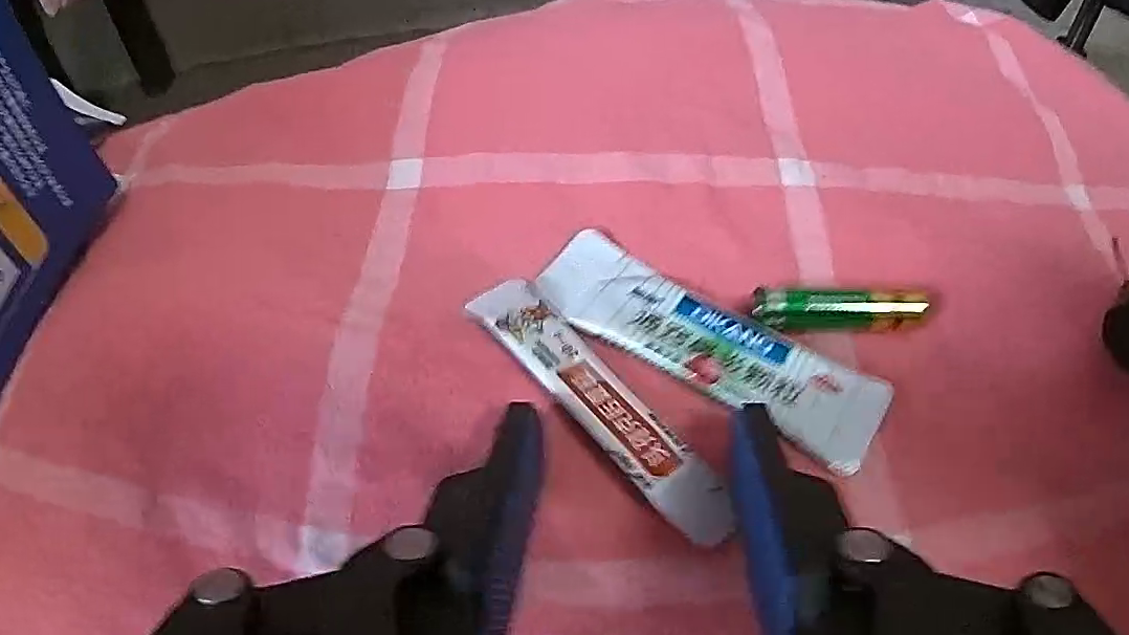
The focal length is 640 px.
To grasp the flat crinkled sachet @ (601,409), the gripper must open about 1.2 centimeters.
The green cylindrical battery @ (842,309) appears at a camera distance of 13.7 centimeters.
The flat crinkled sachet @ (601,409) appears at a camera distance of 12.0 centimeters.
